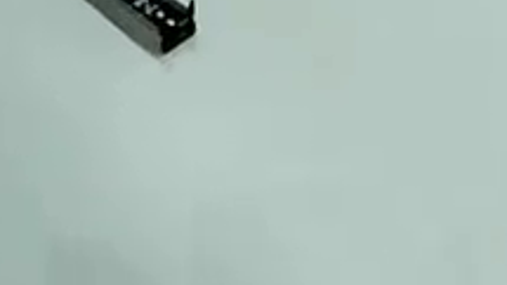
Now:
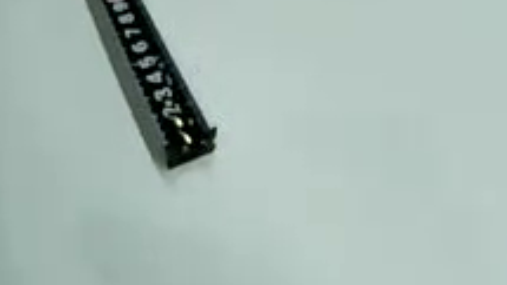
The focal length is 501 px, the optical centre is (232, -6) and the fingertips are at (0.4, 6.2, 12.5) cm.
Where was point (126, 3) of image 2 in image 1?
out of view
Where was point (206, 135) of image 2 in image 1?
[186, 18]
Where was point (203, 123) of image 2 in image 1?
[179, 8]
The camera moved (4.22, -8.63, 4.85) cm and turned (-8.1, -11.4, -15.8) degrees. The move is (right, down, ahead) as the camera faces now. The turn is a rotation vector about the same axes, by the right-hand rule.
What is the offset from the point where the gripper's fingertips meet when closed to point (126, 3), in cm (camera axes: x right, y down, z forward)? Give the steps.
In image 1: out of view, so can't triangulate
Depth by eye ≈ 26.5 cm
Right of the camera = (x − centre x) × depth ÷ focal length = (126 − 232) × 26.5 ÷ 501 = -5.6 cm
Down from the camera = (y − centre y) × depth ÷ focal length = (3 − (-6)) × 26.5 ÷ 501 = 0.5 cm
Offset = (right, down, depth) − fingertips = (-5.6, 0.5, 26.5) − (0.4, 6.2, 12.5) = (-6.0, -5.7, 14.0) cm
Would closing now pinch that exact spot? no
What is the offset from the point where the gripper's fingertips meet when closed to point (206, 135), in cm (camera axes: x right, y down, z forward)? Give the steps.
In image 1: (186, 18)
Lens distortion: small
With the camera's turn undone = (186, 18) rotated by (8.1, 11.4, 15.8) degrees = (290, -52)
Parallax in y = -52 − 135 = -187 px
Pixels from centre = -52 − (-6) = -46 px
Depth = (focal length × move down − pixels from centre × move ahead) ÷ parallax = (501 × (-8.63) − (-46) × 4.85) ÷ (-187) = (-4323.63 − (-223.1)) ÷ (-187) = -4100.53 ÷ (-187) = 21.9 cm
Right of the camera ≈ -1.2 cm
Down from the camera ≈ 6.4 cm
Offset = (right, down, depth) − fingertips = (-1.2, 6.4, 21.9) − (0.4, 6.2, 12.5) = (-1.6, 0.2, 9.4) cm
Would closing now pinch that exact spot? no
